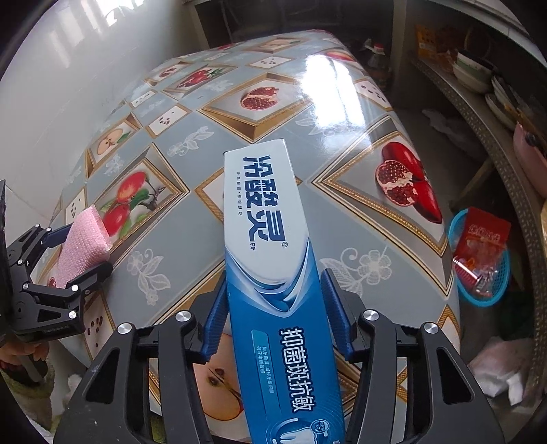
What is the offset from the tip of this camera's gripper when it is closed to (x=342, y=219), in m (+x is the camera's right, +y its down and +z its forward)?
(0.042, -0.040, 0.011)

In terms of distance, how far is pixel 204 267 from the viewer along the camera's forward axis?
144 mm

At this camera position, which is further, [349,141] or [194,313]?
[349,141]

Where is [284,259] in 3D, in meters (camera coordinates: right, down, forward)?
(0.002, 0.017, 0.103)

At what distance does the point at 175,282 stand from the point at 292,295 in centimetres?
9.8

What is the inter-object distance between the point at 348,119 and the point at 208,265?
0.616 feet

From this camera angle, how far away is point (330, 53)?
28.6cm

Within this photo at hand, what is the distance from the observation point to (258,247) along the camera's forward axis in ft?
0.353

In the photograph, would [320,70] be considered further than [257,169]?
Yes

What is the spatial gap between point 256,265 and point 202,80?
0.377m

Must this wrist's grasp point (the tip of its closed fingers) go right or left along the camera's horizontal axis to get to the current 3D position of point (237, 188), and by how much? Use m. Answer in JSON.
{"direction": "left", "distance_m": 0.027}

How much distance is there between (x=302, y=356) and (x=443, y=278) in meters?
0.109

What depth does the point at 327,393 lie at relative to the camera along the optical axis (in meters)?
0.068

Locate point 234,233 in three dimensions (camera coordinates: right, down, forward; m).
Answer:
(-0.025, 0.005, 0.113)

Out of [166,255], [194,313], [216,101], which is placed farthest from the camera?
[216,101]

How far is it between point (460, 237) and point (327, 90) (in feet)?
1.514

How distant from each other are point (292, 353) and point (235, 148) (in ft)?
0.594

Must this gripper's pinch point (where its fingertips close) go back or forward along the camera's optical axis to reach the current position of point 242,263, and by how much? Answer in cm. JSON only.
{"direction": "back", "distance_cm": 2.5}

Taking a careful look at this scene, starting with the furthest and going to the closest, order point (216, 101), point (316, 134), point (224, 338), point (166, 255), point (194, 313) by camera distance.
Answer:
point (216, 101), point (316, 134), point (166, 255), point (224, 338), point (194, 313)

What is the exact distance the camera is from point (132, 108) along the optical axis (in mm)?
322

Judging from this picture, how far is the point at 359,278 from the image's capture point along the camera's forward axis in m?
0.121

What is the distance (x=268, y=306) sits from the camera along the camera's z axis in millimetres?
93

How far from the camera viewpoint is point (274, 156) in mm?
135

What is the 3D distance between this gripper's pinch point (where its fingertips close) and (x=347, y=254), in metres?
0.046

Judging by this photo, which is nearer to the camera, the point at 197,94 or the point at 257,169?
the point at 257,169

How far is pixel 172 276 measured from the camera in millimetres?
144

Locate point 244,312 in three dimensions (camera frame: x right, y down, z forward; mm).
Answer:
(-16, 41, 92)
